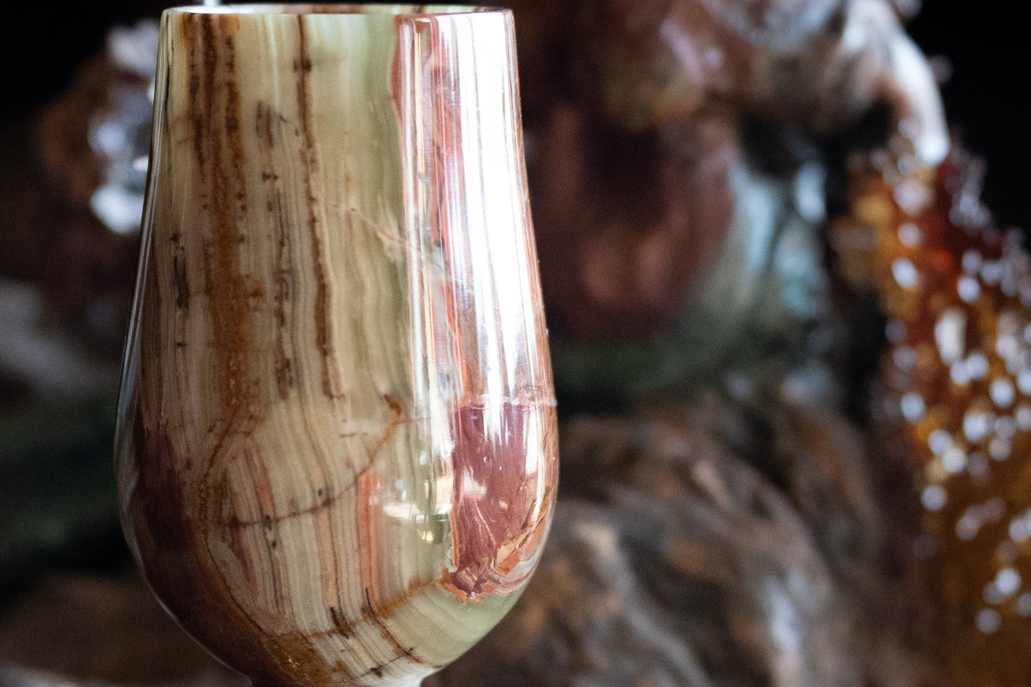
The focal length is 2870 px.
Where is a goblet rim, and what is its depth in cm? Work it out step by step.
Position in the image: (339, 9)
Endpoints: (166, 9), (508, 11)
Apparent span = sqrt((508 - 166)**2 + (11 - 9)**2) = 342 px
Real span ~ 4.2 cm
Distance from the camera = focal length * real span / apparent span = 2870 * 4.2 / 342 = 35.2 cm
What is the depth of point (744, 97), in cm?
46.0
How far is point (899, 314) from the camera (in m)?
0.459
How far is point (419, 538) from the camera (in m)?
0.358
